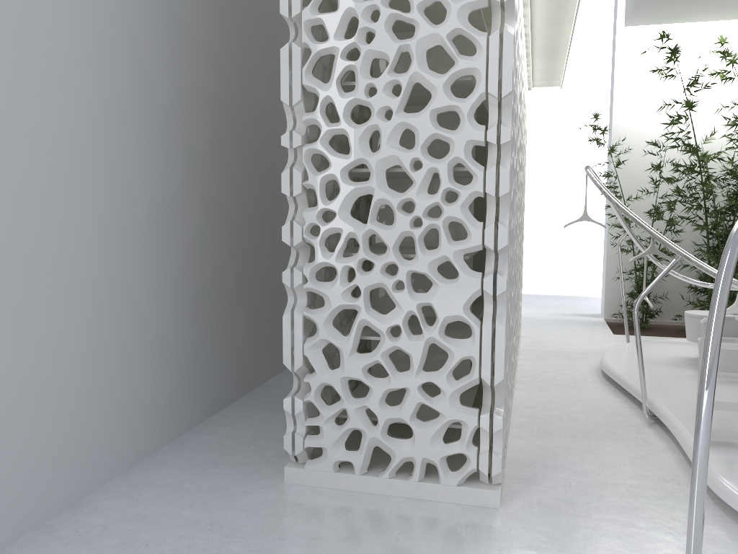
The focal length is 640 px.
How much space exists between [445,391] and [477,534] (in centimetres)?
73

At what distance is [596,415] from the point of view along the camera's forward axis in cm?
509

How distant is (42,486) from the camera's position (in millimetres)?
3282

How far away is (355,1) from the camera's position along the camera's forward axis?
3.41 meters

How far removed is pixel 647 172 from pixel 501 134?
694cm

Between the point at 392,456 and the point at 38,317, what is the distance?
79.4 inches

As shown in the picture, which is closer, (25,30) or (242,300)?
(25,30)

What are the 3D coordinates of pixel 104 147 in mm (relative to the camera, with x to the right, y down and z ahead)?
(-1518, -742, 3664)

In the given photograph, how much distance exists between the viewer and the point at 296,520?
334cm

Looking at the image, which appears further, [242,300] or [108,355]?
[242,300]

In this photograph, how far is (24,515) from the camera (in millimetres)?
3165

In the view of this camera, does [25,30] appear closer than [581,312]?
Yes

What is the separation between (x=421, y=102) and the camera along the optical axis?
13.6 feet

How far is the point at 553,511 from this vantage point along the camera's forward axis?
3.46 metres

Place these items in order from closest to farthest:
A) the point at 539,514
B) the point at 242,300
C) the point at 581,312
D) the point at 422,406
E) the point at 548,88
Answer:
the point at 539,514
the point at 422,406
the point at 242,300
the point at 548,88
the point at 581,312

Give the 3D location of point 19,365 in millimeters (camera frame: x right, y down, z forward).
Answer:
(-1699, 429, 3103)

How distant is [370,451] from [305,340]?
29.2 inches

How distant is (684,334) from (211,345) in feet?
21.9

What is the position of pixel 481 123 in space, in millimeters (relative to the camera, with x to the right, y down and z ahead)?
(913, -1239, 5171)

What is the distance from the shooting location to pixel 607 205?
29.7ft

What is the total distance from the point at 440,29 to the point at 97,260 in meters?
2.27

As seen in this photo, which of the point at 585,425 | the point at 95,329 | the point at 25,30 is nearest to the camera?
the point at 25,30

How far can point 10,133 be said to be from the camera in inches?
119
